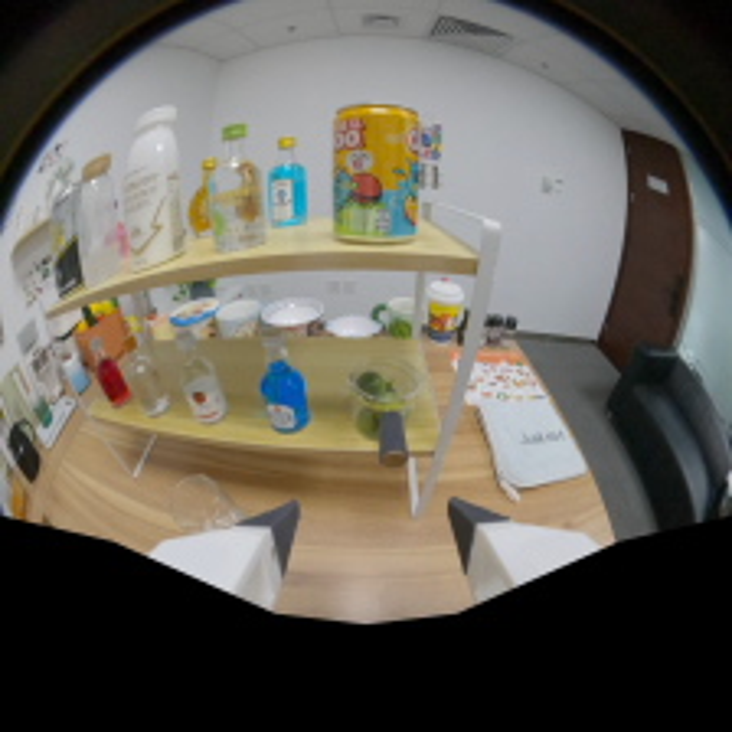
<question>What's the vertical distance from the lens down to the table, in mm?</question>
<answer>368mm</answer>
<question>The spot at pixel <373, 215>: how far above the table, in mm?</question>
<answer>350mm</answer>
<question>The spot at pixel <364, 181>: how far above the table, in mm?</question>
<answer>371mm</answer>
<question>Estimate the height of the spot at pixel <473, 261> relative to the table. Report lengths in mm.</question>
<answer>329mm</answer>
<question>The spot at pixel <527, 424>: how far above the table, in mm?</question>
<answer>20mm</answer>
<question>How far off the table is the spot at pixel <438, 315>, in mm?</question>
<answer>83mm</answer>
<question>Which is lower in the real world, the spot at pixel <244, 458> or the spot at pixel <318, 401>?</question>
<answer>the spot at pixel <244, 458></answer>
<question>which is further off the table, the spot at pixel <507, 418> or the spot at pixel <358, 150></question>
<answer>the spot at pixel <358, 150></answer>
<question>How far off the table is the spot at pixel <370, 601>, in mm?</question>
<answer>0mm</answer>
